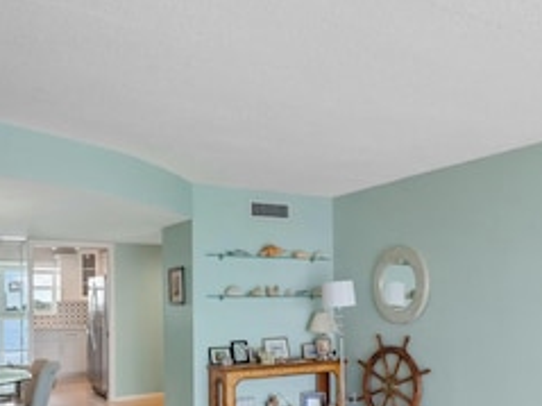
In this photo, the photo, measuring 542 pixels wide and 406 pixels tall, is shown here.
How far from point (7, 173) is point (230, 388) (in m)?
2.54

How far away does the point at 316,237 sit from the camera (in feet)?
20.1

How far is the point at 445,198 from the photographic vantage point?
4840 mm

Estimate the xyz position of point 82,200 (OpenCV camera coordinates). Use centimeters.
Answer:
(-145, 3, 451)

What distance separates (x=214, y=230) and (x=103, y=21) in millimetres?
3260

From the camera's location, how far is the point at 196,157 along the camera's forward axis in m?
4.61

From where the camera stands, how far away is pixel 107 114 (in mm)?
3619

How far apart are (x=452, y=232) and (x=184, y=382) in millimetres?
2889

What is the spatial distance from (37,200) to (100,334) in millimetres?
3831

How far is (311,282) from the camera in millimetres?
6023

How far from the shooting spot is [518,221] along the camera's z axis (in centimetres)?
421

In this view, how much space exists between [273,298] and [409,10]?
384 centimetres

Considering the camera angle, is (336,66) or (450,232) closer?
(336,66)

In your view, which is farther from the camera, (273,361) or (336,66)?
(273,361)

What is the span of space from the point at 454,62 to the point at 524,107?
0.88 metres

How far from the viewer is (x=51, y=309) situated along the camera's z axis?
8.96m

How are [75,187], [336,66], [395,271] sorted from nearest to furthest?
[336,66] → [75,187] → [395,271]

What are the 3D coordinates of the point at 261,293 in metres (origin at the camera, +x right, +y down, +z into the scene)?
(-0.08, 0.96, 5.65)

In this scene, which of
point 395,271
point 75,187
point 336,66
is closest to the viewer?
point 336,66

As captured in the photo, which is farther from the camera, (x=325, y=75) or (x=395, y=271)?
(x=395, y=271)

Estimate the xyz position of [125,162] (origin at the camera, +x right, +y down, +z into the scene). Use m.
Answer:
(-1.12, -0.26, 4.54)

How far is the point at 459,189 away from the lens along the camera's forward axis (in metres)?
4.72

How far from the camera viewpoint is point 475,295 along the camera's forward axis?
445 cm
